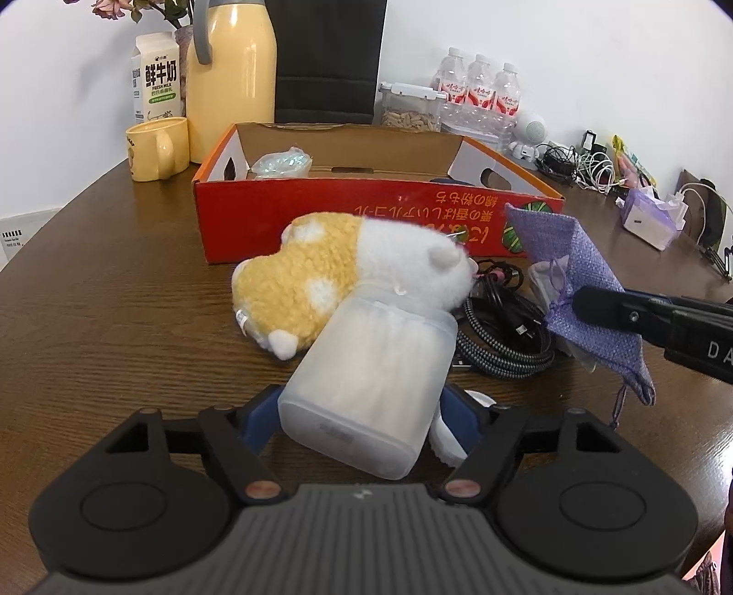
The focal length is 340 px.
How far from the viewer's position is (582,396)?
191mm

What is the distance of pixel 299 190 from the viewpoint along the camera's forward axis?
0.225m

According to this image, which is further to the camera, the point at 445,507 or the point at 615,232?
the point at 615,232

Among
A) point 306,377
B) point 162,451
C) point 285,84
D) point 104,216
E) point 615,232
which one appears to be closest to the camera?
point 162,451

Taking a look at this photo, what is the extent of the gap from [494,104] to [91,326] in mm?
748

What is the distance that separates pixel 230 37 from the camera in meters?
0.322

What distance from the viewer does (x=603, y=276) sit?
5.80 inches

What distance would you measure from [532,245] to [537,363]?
0.074m

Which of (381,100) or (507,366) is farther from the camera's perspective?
(381,100)

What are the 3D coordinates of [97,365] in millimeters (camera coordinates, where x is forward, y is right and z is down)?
(165, -168, 38)

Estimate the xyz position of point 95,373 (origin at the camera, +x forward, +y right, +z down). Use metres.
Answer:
(0.160, -0.166, 0.042)

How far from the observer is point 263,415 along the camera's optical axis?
11.4cm

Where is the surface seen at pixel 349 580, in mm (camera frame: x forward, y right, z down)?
(38, -2, 40)

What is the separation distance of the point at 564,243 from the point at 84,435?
0.294 m

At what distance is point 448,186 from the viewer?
0.808ft

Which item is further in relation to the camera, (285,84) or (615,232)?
(285,84)

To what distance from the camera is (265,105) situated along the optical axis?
1.394 ft

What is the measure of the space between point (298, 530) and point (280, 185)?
21.4cm

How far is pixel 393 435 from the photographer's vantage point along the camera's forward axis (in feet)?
0.372

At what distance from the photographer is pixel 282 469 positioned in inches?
5.59

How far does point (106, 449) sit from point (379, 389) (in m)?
0.096

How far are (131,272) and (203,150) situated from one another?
0.273 meters

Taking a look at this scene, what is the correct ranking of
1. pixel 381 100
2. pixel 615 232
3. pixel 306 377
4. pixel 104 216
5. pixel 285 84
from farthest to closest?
pixel 381 100 > pixel 285 84 > pixel 615 232 > pixel 104 216 > pixel 306 377
